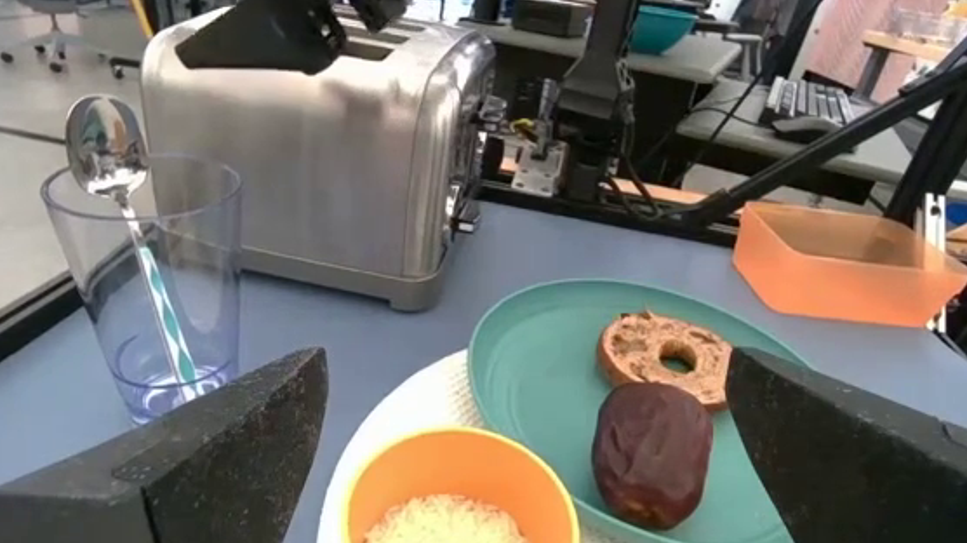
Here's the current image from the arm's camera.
- Relative to where the hand is now, is the metal spoon seen at (103, 138) left or right? Use a full sentence.
- To grasp the metal spoon seen at (103, 138), the jaws have to slide left.
- how much up/down does the arm need to go, in the gripper frame, to face the metal spoon seen at (103, 138) straight on
Use a full sentence.
- In the gripper's frame, the metal spoon seen at (103, 138) sits relative to its pointing line, up or down, at 1.1 inches up.
- how far forward along the gripper's pointing direction is the metal spoon seen at (103, 138) relative to the finger tips
Use a full sentence.
- In the pointing direction, the distance still to close between the jaws and the metal spoon seen at (103, 138) is 7.1 inches.
